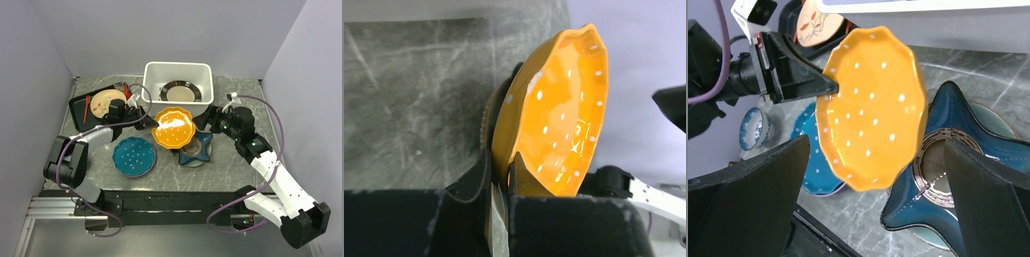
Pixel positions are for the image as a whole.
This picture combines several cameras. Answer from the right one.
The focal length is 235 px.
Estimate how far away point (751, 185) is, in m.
0.086
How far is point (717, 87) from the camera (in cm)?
32.0
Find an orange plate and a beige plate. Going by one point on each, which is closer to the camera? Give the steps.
Orange plate: pixel (873, 108), depth ≈ 28.7 cm
Beige plate: pixel (822, 21), depth ≈ 63.0 cm
Depths: 28.7 < 63.0
Closer: orange plate
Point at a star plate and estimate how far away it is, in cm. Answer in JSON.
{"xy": [988, 142], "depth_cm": 28.0}
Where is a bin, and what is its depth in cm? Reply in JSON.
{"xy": [955, 24], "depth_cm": 28.3}
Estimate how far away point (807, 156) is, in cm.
14.8
